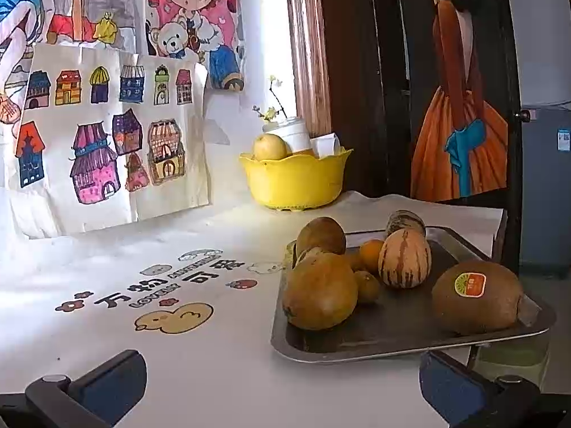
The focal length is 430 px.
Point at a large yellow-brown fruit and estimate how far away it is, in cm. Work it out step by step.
Pixel: (320, 292)
Opposite edges: (319, 252), (319, 330)
Size in pixels = 330 − 252 = 78 px
Real size ≈ 5.7 cm
Distance = focal length × real size / size in pixels = 430 × 5.7 / 78 = 31.4 cm
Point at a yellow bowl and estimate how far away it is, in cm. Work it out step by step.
Pixel: (298, 182)
Opposite edges: (247, 182), (343, 179)
Size in pixels = √((343 − 247)² + (182 − 179)²) = 96 px
Real size ≈ 16.9 cm
Distance = focal length × real size / size in pixels = 430 × 16.9 / 96 = 75.7 cm
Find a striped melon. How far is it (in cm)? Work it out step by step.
Pixel: (405, 258)
Opposite edges: (404, 228), (404, 288)
Size in pixels = 288 − 228 = 60 px
Real size ≈ 5.3 cm
Distance = focal length × real size / size in pixels = 430 × 5.3 / 60 = 38.0 cm
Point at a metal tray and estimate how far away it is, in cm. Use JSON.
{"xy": [402, 325], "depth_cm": 30.8}
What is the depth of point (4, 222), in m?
0.44
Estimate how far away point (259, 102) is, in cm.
84.7
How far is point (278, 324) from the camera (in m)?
0.30
